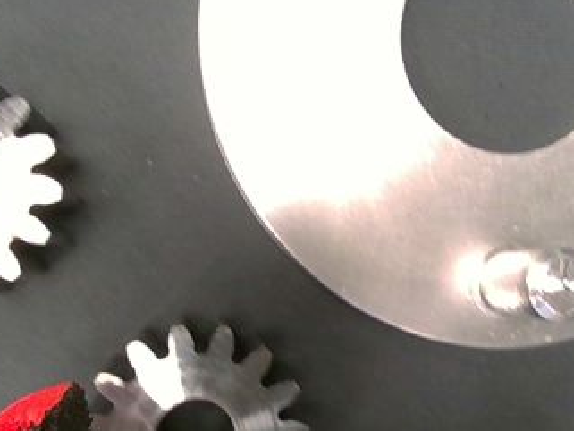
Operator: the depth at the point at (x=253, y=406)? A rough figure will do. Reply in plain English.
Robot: I'd estimate 0.13 metres.
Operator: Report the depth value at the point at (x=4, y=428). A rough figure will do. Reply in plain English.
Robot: 0.08 metres.
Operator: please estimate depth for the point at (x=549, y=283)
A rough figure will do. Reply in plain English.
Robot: Looks like 0.13 metres.
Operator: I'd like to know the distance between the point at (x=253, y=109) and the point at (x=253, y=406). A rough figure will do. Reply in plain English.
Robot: Looks like 0.06 metres.
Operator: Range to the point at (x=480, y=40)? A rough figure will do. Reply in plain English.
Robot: Approximately 0.16 metres.
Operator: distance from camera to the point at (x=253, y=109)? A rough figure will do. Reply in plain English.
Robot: The camera is 0.15 metres from the point at (x=253, y=109).
